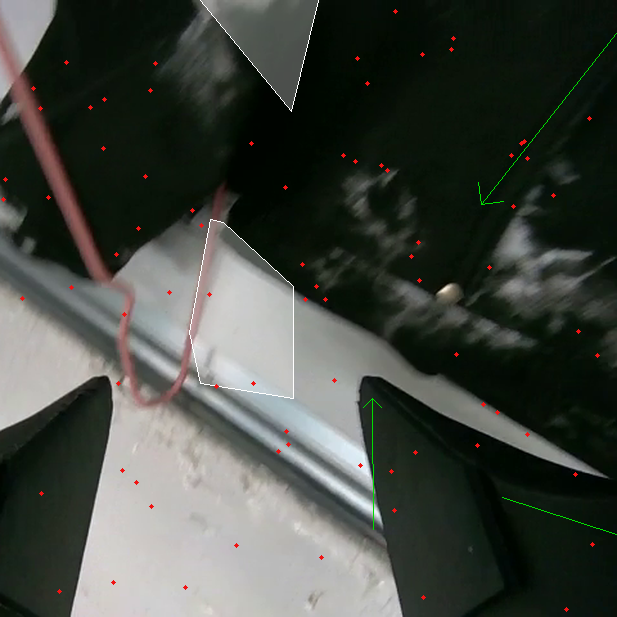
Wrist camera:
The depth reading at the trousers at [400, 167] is 19 cm.
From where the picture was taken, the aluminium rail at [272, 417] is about 25 cm away.
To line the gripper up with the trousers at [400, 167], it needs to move 6 cm to the right.
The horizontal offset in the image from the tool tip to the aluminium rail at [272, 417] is 2 cm to the right.
